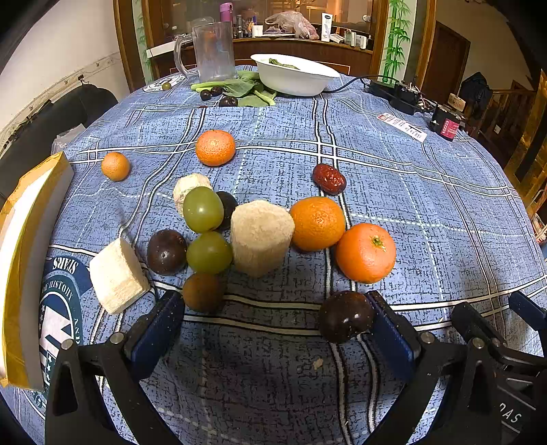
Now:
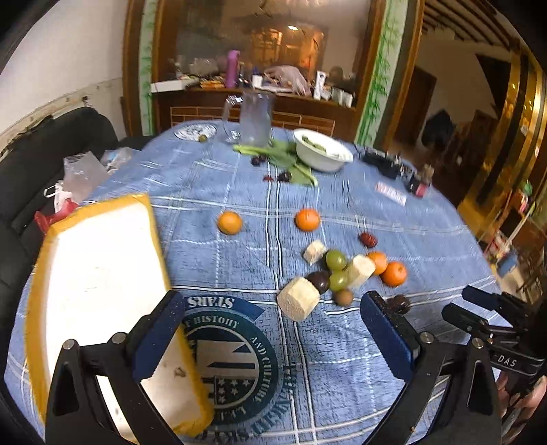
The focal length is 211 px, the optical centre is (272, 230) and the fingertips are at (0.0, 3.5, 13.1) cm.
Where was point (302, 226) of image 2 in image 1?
[202, 157]
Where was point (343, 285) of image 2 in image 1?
[213, 262]
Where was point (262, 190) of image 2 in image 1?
[182, 121]
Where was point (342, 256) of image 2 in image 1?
[214, 202]
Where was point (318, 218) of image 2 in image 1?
[231, 144]
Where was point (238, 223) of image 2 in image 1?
[120, 165]
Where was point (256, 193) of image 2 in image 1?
[174, 126]
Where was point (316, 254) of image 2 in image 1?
[180, 198]
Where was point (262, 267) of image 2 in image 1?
[119, 221]
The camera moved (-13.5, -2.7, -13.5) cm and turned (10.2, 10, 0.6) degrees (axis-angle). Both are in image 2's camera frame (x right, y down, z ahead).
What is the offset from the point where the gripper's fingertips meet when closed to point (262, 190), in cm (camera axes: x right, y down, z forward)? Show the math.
Same point in image 1: (182, 121)
Lens distortion: too large to triangulate
Estimated depth ≈ 35.0 cm
Right of the camera = (x - centre x) * depth / focal length = (262 - 272) * 35.0 / 211 = -1.7 cm
Down from the camera = (y - centre y) * depth / focal length = (190 - 230) * 35.0 / 211 = -6.6 cm
From the fingertips = (right, down, depth) - fingertips = (-1.7, -6.6, 35.0) - (0.0, 3.5, 13.1) = (-1.7, -10.1, 21.9) cm
Is that point where the fingertips would close? no
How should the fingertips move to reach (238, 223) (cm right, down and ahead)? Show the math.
Same point in image 1: (120, 165)
Lens distortion: too large to triangulate
Estimated depth ≈ 27.3 cm
Right of the camera = (x - centre x) * depth / focal length = (238 - 272) * 27.3 / 211 = -4.4 cm
Down from the camera = (y - centre y) * depth / focal length = (223 - 230) * 27.3 / 211 = -0.9 cm
From the fingertips = (right, down, depth) - fingertips = (-4.4, -0.9, 27.3) - (0.0, 3.5, 13.1) = (-4.4, -4.4, 14.2) cm
Is that point where the fingertips would close? no
